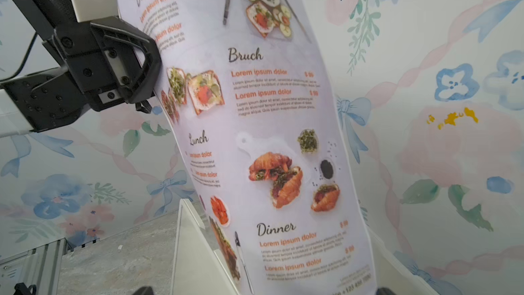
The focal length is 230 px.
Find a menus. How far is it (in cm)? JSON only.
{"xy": [244, 92], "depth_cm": 14.7}
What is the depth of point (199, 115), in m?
0.151
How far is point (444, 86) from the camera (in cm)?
39.8
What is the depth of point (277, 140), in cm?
14.8
